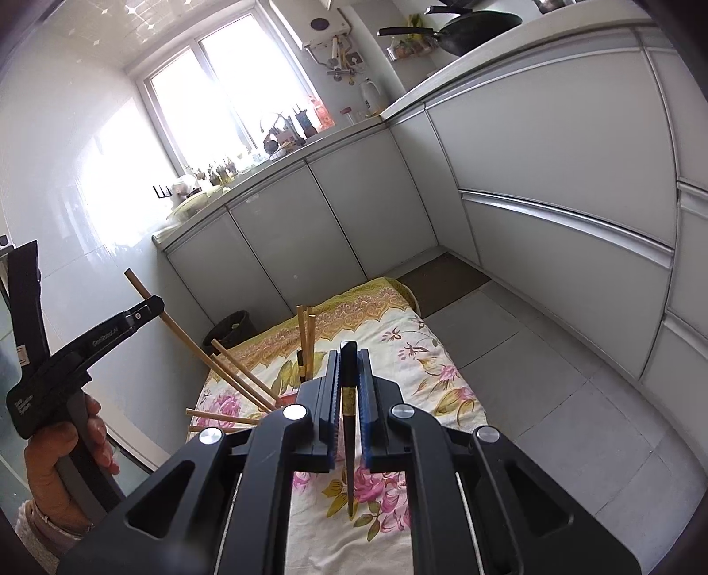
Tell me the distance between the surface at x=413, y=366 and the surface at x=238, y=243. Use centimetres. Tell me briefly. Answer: ~99.7 centimetres
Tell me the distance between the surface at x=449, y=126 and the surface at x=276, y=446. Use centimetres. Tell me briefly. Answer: ~84.9 centimetres
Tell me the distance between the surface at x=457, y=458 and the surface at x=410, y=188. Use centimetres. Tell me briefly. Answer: ~126.3 centimetres
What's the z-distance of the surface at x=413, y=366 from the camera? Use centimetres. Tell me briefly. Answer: Its depth is about 44.8 centimetres.
